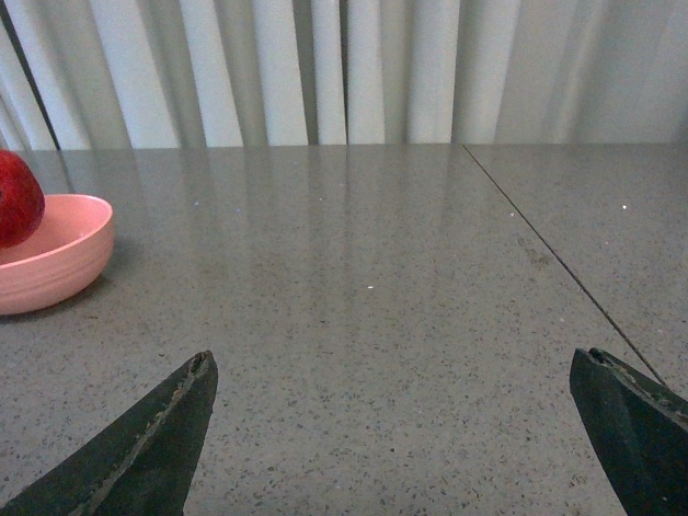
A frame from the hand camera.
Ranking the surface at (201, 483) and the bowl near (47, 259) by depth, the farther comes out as the bowl near (47, 259).
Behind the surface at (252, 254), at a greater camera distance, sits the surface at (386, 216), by 2.8 inches.
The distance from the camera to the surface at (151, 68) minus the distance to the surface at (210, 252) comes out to 10.2 inches.
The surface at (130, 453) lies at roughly 2.6 inches from the camera.
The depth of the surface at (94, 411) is 9.6 inches.
